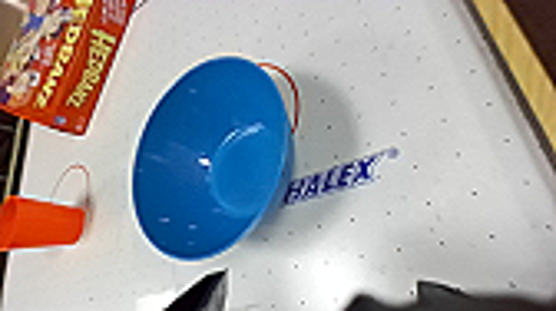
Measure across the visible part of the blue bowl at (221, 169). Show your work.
Physical span ≈ 14.0 cm
Endpoints: (158, 107), (264, 212)
Span in pixels = √((264 − 158)² + (212 − 107)²) = 149 px
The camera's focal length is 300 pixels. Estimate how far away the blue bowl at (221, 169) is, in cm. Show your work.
Depth = focal length × physical span ÷ span in pixels = 300 × 14.0 ÷ 149 = 28.2 cm
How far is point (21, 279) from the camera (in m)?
0.481
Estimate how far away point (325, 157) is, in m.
0.236
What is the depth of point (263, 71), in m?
0.210
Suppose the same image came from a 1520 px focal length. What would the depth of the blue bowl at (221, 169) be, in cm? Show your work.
Depth = focal length × physical span ÷ span in pixels = 1520 × 14.0 ÷ 149 = 142.8 cm
